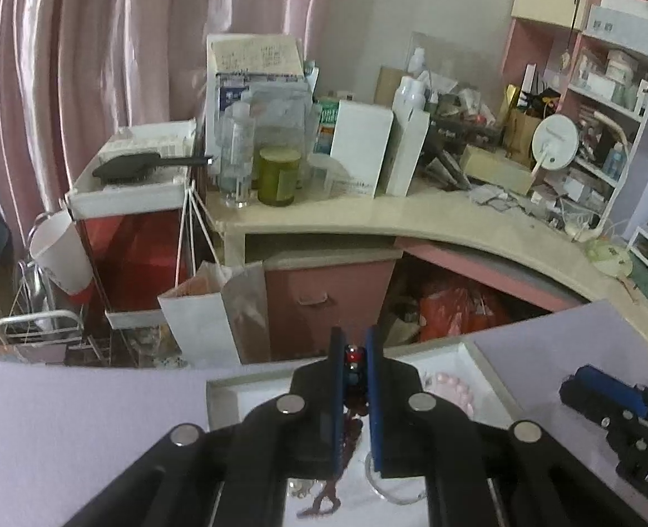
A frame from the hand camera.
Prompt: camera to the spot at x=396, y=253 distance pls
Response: 29.0 in

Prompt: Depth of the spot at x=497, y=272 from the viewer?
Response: 26.0 in

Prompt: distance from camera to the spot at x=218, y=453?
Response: 2.6 in

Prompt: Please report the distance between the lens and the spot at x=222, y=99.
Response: 22.5 in

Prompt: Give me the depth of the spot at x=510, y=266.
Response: 27.0 in

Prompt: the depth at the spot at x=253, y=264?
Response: 23.6 in

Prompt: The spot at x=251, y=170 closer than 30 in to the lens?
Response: yep

